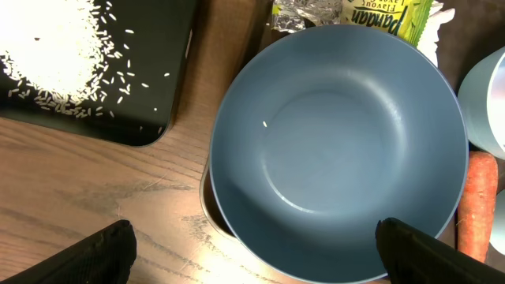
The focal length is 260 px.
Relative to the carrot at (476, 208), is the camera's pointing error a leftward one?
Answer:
yes
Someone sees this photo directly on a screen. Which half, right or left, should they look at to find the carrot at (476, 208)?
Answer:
right
